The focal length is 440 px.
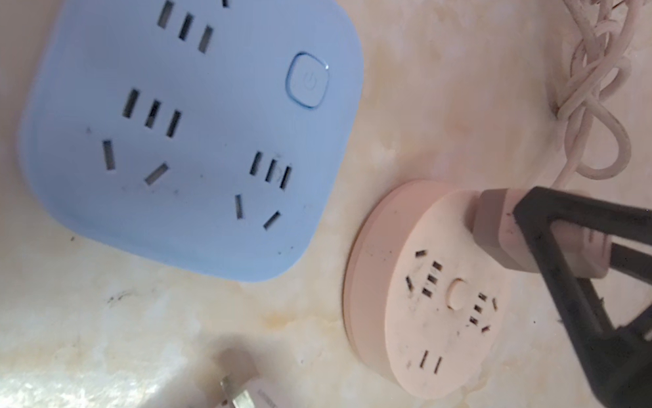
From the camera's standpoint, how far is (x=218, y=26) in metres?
0.126

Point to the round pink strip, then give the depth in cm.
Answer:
(423,313), 21.0 cm

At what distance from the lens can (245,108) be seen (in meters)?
0.135

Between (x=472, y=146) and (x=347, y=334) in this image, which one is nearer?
(x=347, y=334)

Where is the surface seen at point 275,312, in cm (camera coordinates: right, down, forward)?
(-2.3, 4.4, 19.2)

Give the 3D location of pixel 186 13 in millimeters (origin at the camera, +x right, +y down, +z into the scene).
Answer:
(-39, -50, 120)

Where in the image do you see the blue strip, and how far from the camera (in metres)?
[191,88], 0.124 metres

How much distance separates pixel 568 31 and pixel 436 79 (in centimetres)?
14.2

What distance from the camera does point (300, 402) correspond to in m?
0.210

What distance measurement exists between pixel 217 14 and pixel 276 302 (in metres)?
0.114

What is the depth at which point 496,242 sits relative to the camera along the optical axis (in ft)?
0.665

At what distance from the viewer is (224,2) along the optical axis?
0.126m

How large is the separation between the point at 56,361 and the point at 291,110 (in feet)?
0.358

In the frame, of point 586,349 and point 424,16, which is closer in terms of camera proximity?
point 586,349

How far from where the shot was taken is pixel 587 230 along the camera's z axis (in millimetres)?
167

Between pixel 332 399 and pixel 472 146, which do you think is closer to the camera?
pixel 332 399

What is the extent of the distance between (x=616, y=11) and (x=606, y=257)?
223 millimetres

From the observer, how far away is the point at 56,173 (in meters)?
0.106

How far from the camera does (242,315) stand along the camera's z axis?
182 mm
